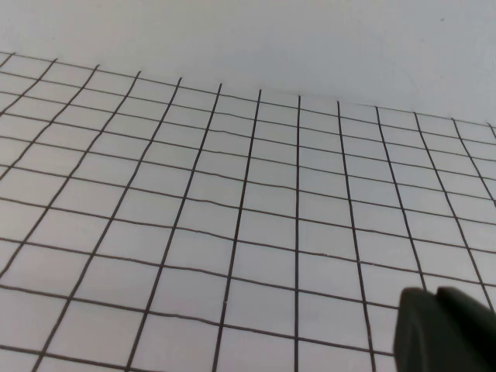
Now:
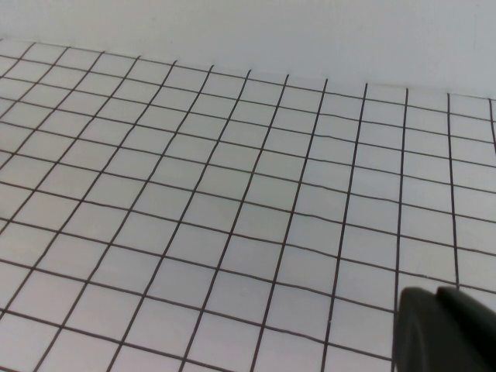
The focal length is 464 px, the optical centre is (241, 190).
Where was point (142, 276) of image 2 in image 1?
out of view
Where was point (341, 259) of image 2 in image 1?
[238, 241]
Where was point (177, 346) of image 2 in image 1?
[34, 339]
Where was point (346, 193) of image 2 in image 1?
[243, 181]
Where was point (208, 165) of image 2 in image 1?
[89, 153]
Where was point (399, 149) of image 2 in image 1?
[294, 145]
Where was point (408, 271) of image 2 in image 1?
[309, 251]
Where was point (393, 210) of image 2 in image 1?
[291, 196]
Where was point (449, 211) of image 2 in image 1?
[346, 197]
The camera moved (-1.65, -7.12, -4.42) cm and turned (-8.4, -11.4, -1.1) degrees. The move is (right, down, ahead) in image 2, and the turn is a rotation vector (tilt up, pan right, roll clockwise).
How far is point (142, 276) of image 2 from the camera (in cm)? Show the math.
In image 1: out of view, so can't triangulate
Depth: about 37.7 cm
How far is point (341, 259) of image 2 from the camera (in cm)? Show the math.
In image 1: (238, 241)
Lens distortion: small
Corrected for the turn = (238, 241) rotated by (8.4, 11.4, 1.1) degrees = (331, 174)
Disparity in y = 174 - 259 = -85 px
Pixels from centre = 174 - 190 = -16 px
Depth = (focal length * move down - pixels from centre * move ahead) / disparity = (464 * (-7.12) - (-16) * (-4.42)) / (-85) = (-3303.68 - 70.72) / (-85) = -3374.4 / (-85) = 39.7 cm
